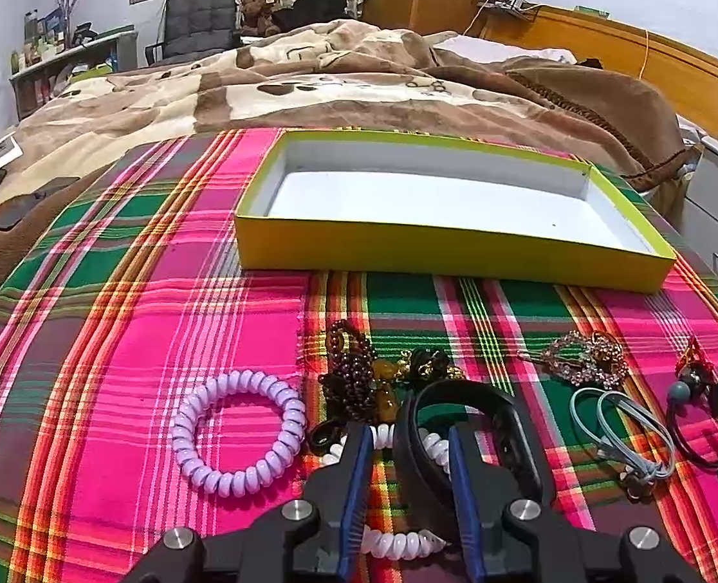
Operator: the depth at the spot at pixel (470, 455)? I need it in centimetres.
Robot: Approx. 9.4cm
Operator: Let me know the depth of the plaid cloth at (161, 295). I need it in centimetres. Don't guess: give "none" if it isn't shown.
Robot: Approx. 20.1cm
